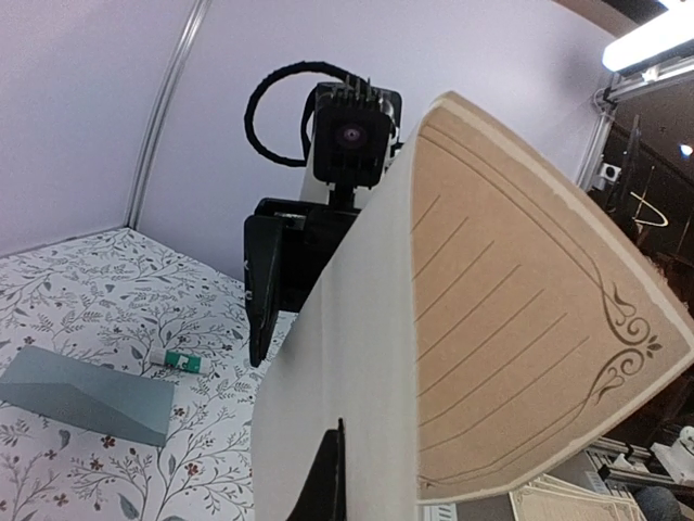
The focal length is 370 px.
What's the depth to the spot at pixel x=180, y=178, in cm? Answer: Its depth is about 87.8cm.
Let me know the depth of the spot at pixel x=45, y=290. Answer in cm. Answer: Depth: 47.3cm.
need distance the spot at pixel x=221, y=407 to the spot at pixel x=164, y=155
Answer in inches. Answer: ~27.7in
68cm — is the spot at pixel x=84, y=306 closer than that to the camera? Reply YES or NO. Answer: YES.
